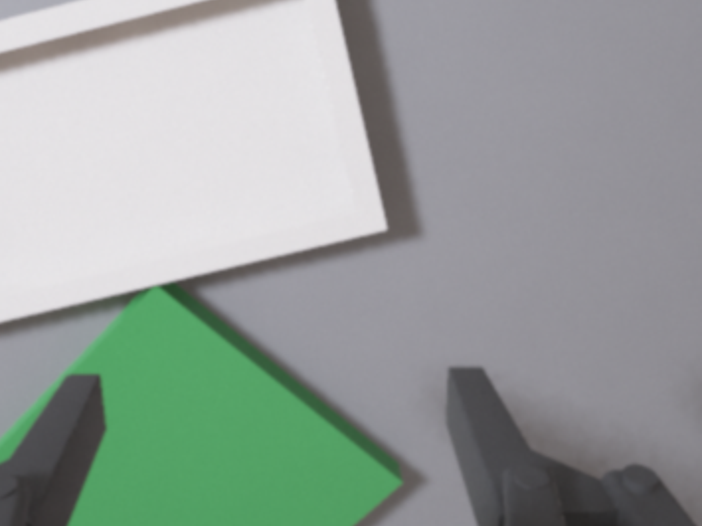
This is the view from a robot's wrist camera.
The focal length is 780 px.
camera depth of the tile seen at (204, 443) - 234 mm.
viewer distance to pixel (313, 113) - 203 mm.
real distance the tray seen at (117, 139) to the tile seen at (204, 443) - 94 mm.
the tray seen at (117, 139) range from camera - 201 mm.
pixel (627, 101) z-depth - 212 mm.
pixel (534, 175) z distance from camera - 219 mm.
